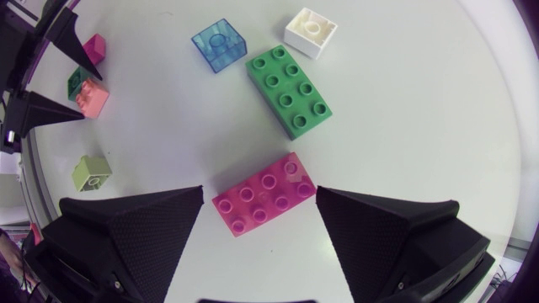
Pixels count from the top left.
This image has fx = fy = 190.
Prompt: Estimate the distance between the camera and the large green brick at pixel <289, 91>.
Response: Around 12.4 cm

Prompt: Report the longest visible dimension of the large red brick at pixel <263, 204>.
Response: Around 6.3 cm

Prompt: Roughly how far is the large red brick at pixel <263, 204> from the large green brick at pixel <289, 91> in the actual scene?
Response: Around 7.6 cm

